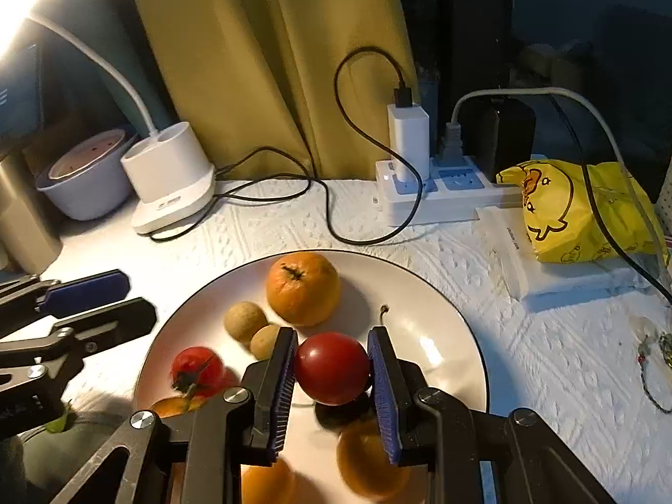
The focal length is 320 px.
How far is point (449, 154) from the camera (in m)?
0.256
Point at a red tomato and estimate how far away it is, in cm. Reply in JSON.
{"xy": [331, 362], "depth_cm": 10.1}
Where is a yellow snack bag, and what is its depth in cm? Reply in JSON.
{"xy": [561, 226], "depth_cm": 15.7}
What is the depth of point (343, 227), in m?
0.260
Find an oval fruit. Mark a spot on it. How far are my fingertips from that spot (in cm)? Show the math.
Where the fingertips would meet: pixel (334, 340), depth ≈ 12.9 cm
Oval fruit: pixel (303, 286), depth ≈ 16.2 cm
Forward = object depth - fingertip depth = 16.2 - 12.9 = 3.3 cm
Right of the fingertips ≈ -1.6 cm
Down from the fingertips ≈ -1.9 cm
Distance = √(forward² + right² + down²) = √(3.3² + (-1.6)² + (-1.9)²) = 4.1 cm
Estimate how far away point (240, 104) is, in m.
0.274
